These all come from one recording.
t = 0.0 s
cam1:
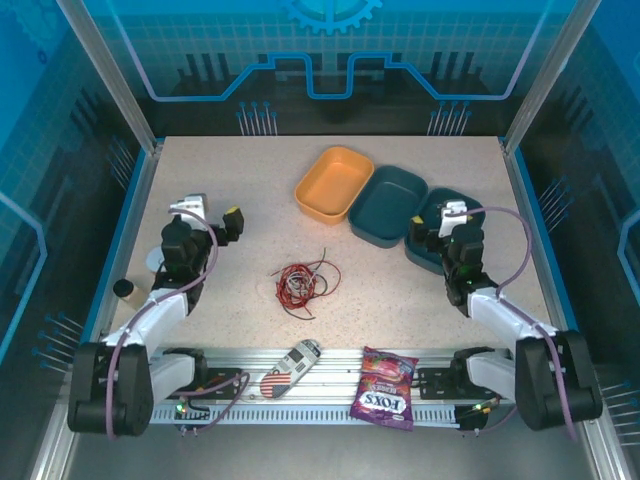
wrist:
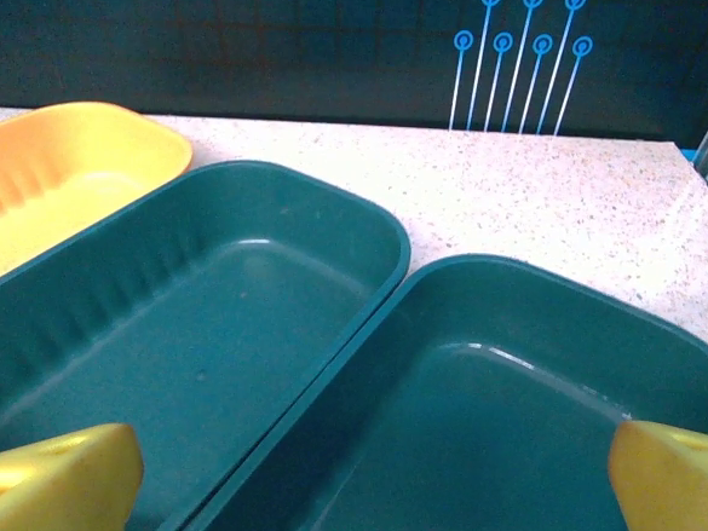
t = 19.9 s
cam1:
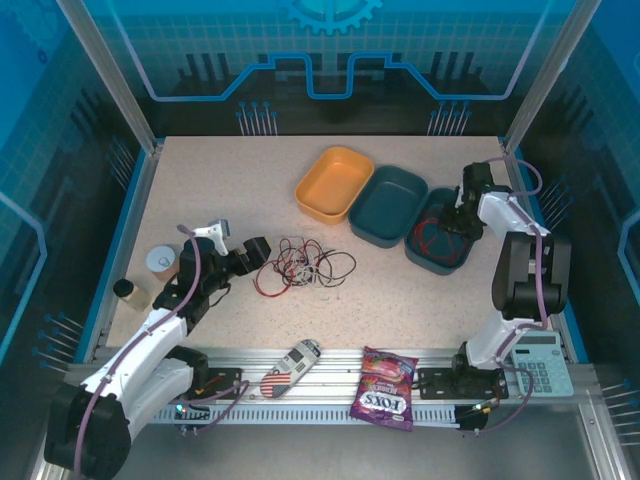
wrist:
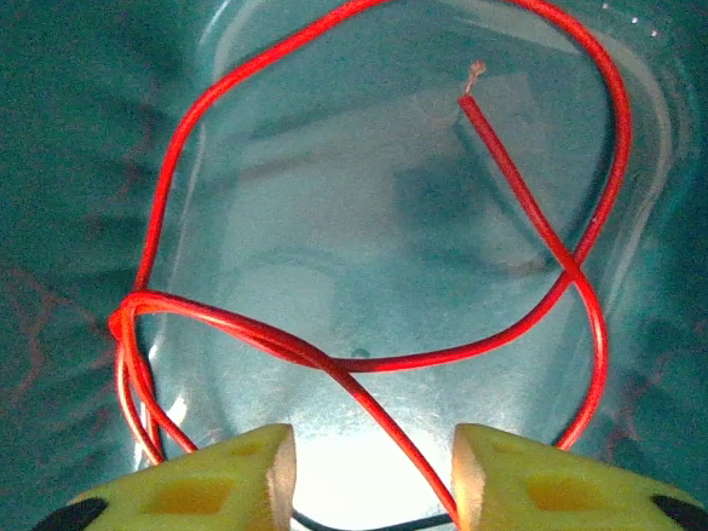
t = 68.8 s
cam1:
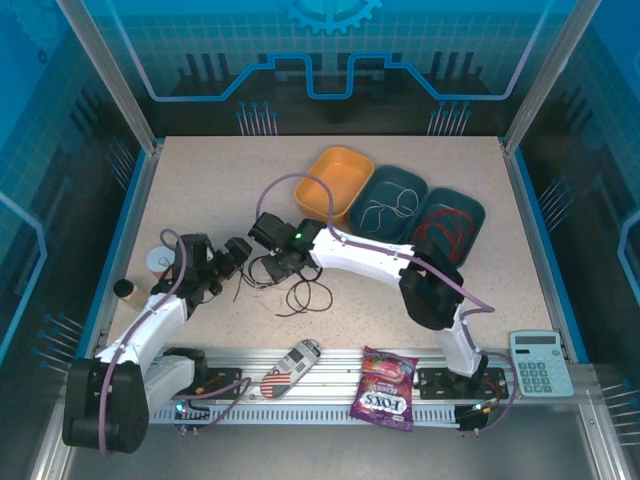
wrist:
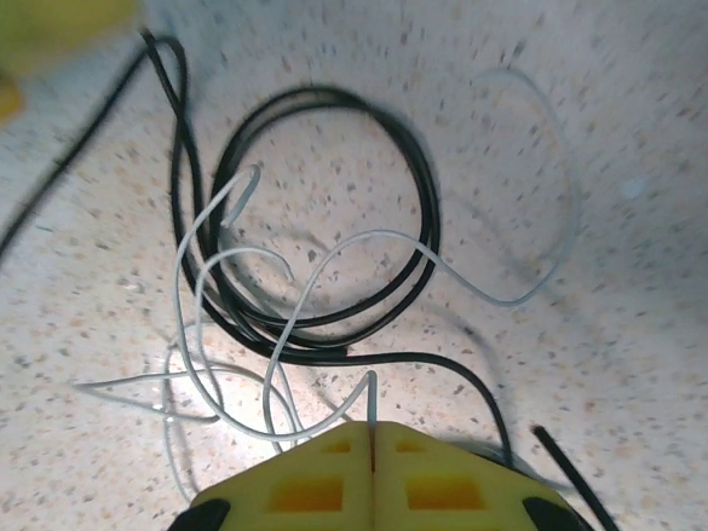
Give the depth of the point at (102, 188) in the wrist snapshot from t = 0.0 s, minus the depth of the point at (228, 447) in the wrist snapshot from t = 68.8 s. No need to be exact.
223mm
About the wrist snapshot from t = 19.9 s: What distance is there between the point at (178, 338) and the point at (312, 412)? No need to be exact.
49mm
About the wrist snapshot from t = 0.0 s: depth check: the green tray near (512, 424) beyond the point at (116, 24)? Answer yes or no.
No
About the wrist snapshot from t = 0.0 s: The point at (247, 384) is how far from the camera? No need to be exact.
267mm
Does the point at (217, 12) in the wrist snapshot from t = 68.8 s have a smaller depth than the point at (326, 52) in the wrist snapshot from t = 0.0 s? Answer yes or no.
Yes
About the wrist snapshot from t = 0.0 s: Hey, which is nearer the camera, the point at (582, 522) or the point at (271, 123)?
The point at (582, 522)
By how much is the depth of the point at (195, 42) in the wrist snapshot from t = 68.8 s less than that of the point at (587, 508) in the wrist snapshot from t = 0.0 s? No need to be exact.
37mm
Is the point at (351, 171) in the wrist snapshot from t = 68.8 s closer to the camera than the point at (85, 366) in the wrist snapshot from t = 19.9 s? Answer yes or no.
No
